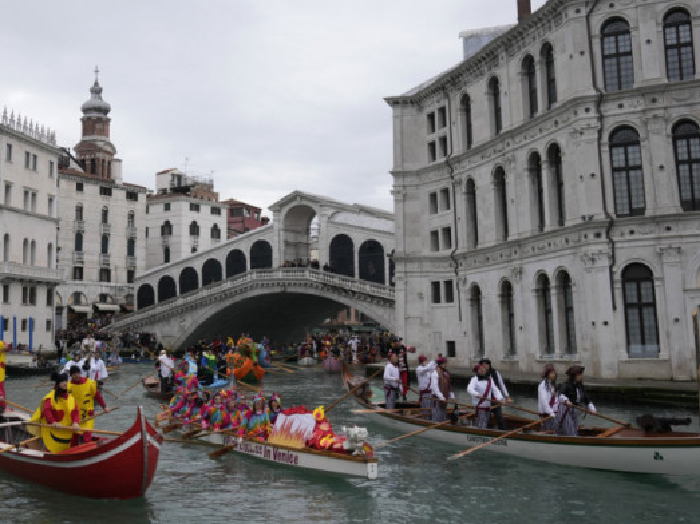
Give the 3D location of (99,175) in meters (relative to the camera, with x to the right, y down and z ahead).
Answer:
(-21.85, -7.54, 59.87)

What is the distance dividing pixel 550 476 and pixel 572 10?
51.3 ft

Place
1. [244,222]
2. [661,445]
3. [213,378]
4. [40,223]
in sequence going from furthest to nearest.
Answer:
[244,222] > [40,223] > [213,378] > [661,445]

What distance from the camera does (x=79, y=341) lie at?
4373 centimetres

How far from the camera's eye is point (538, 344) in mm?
23333

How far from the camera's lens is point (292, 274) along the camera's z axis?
133 ft

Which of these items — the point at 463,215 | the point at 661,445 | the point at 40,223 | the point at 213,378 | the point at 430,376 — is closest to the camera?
the point at 661,445

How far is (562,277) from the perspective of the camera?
2251 cm

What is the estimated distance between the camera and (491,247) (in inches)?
1012

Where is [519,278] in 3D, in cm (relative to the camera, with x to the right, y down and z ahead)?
(576, 57, 2426)

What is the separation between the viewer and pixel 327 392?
81.2 ft

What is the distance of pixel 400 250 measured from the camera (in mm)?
30446

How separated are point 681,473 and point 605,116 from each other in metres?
13.2

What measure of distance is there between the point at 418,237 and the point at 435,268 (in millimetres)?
1626

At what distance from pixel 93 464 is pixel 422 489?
4860 mm

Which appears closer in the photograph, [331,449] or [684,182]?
[331,449]

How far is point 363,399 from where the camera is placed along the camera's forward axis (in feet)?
56.5

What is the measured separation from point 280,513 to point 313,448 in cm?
162

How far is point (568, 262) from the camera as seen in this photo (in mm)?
21863

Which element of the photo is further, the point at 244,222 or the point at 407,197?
the point at 244,222

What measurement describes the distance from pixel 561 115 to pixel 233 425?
1461cm

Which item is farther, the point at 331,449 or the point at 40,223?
the point at 40,223

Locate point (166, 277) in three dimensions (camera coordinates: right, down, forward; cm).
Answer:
(-1447, 122, 5441)
